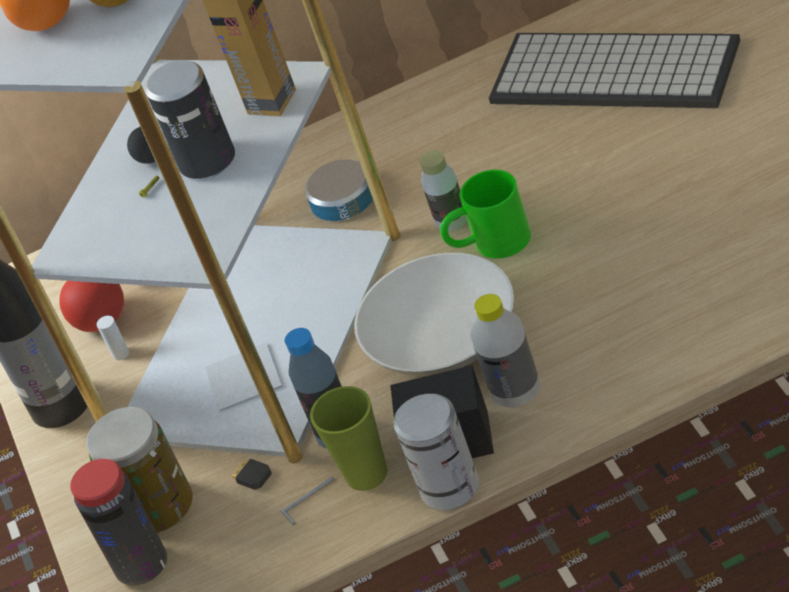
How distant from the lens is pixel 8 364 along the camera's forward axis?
100.04 inches

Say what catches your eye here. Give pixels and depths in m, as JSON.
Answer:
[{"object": "can", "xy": [436, 452], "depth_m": 2.292}, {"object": "cup", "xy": [350, 435], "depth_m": 2.337}]

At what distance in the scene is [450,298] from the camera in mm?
2581

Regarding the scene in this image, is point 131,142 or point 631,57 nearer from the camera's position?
point 131,142

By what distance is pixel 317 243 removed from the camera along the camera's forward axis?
8.891 feet

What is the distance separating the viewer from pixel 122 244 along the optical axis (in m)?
2.37

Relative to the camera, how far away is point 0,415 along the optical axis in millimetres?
3862

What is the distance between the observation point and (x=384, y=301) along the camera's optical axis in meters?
2.58

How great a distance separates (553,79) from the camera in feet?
9.20

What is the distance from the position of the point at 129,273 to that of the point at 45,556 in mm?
1368

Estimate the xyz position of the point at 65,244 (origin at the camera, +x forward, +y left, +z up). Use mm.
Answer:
(2397, 359, 56)

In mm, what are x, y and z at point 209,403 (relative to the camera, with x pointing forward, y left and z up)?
(2559, 215, -125)

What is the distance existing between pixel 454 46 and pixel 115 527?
991 mm

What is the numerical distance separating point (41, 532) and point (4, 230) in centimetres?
140.0

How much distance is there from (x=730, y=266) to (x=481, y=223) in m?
0.29

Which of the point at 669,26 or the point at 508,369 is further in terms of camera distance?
the point at 669,26

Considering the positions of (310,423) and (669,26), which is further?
(669,26)

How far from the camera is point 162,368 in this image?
8.602 feet
